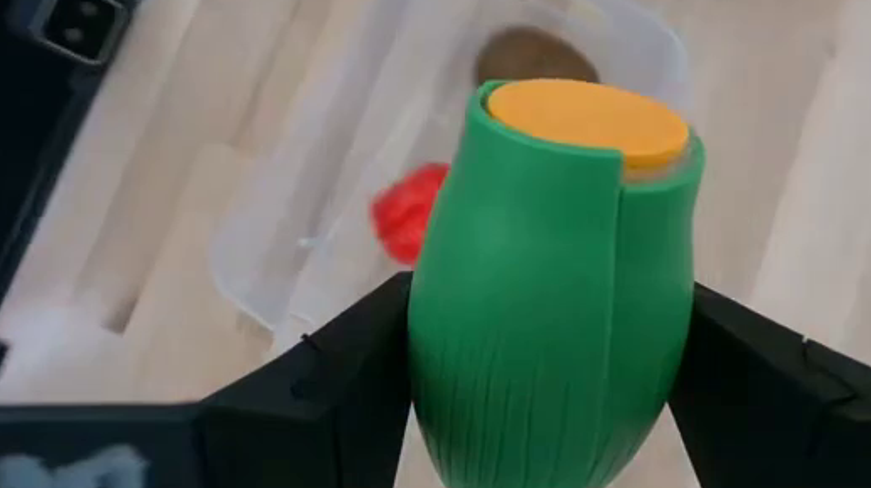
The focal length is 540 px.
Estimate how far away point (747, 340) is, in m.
0.07
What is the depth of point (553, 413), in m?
0.07
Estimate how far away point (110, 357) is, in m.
0.33
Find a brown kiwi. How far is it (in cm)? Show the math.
Position in the image: (524, 53)
Opposite edges: (476, 56), (579, 53)
Apparent size = √((579 − 476)² + (56 − 53)²) = 103 px
Physical size ≈ 5.1 cm
Depth = focal length × physical size / apparent size = 540 × 5.1 / 103 = 26.7 cm
